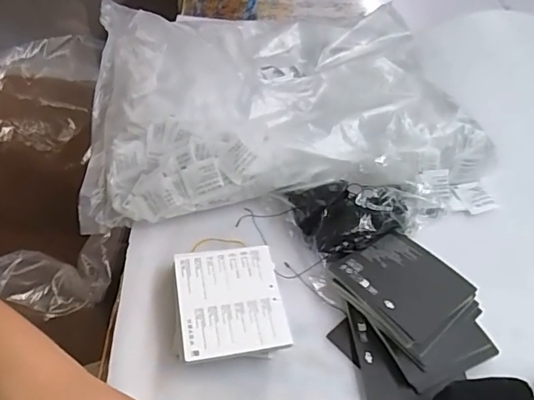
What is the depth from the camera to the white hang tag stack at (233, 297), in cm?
43.1
